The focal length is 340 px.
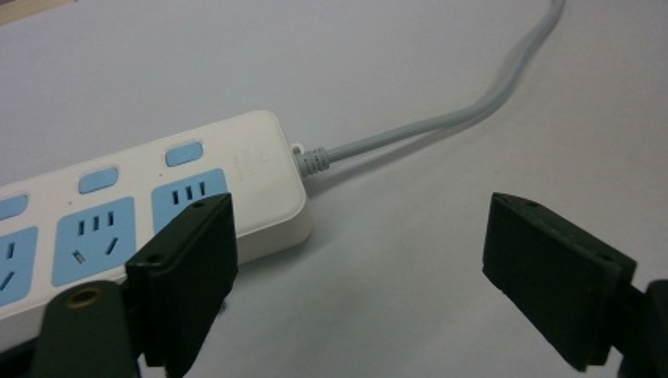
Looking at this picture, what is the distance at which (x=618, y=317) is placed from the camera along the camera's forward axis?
0.063 meters

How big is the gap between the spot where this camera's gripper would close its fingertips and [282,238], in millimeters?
56

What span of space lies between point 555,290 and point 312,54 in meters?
0.227

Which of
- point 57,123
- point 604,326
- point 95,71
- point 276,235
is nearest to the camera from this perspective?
point 604,326

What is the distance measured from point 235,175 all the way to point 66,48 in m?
0.233

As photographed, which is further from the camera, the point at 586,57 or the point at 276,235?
the point at 586,57

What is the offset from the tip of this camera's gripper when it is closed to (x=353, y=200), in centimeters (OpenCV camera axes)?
(0.1, -0.1, 7.1)

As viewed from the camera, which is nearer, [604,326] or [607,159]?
[604,326]

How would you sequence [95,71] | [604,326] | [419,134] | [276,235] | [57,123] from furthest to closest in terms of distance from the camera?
1. [95,71]
2. [57,123]
3. [419,134]
4. [276,235]
5. [604,326]

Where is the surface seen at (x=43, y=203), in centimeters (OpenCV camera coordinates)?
(-13.6, 0.7, 15.9)

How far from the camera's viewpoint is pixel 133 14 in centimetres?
29.7

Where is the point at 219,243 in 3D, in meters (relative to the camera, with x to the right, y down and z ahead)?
(-0.029, 0.014, 0.086)

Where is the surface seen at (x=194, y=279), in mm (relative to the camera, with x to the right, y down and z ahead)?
(-30, 19, 73)

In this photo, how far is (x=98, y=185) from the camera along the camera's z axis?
0.162 metres

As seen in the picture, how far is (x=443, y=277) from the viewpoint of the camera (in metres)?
0.161

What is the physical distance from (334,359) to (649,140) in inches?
8.44

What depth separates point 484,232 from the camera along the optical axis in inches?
6.77

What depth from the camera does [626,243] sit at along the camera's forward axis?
165mm

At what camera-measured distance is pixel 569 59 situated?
0.239m

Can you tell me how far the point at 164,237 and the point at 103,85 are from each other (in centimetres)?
23.4

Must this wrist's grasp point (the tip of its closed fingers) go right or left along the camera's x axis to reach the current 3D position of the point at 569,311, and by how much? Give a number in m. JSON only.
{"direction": "right", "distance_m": 0.038}

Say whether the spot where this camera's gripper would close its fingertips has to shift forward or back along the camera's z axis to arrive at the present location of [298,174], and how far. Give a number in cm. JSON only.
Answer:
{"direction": "forward", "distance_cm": 4.8}

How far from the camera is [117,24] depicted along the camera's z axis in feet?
0.951

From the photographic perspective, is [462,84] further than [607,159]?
Yes

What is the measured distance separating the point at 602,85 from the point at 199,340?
0.273m

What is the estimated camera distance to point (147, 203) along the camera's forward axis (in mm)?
155

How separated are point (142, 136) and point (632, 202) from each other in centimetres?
28.5
